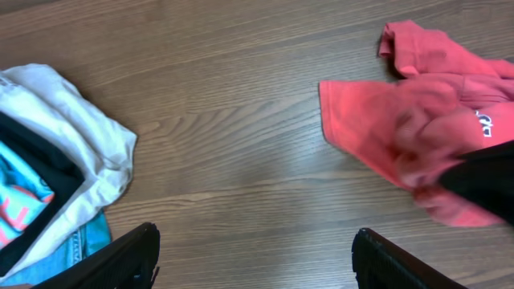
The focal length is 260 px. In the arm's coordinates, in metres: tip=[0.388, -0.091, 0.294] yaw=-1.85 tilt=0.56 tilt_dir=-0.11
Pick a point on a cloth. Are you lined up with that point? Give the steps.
Cloth: at (42, 100)
Spot straight below the gripper: (278, 187)
Error right in the image ~ -0.321 m
Error up in the image ~ 0.116 m
Image right, in the arm's axes = (cos(yaw), sin(yaw)) = (cos(-1.85), sin(-1.85)) = (-0.276, -0.961)
Image up, in the arm's axes = (-sin(yaw), cos(yaw)) = (0.961, -0.276)
Move = error right * image right + error up * image up = -0.321 * (-0.276, -0.961) + 0.116 * (0.961, -0.276) = (0.200, 0.276) m
New position = tip + move = (0.388, -0.091) + (0.200, 0.276) = (0.588, 0.185) m
Distance to move = sqrt(0.200**2 + 0.276**2) = 0.341 m
Lined up (within 0.02 m)? 0.341 >= 0.02, so no
